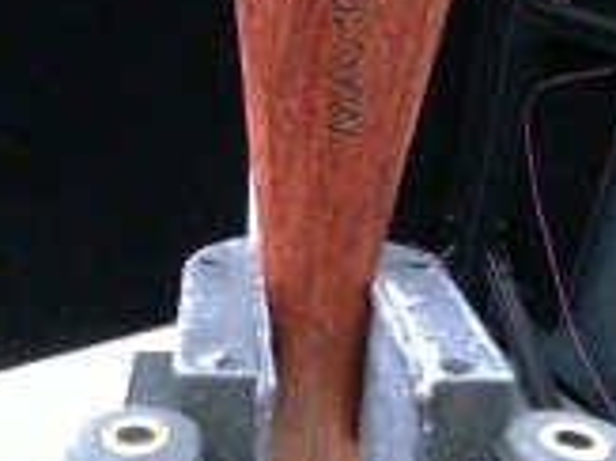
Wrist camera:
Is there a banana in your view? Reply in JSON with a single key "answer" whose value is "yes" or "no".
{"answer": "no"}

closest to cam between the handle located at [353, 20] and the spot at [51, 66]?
the handle located at [353, 20]

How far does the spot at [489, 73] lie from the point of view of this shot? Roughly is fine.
135 cm

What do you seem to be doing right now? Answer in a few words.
Gripping a wooden object

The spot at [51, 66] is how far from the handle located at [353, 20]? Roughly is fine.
109 cm

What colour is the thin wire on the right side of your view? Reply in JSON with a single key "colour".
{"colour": "pink"}

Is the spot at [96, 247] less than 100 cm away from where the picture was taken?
no

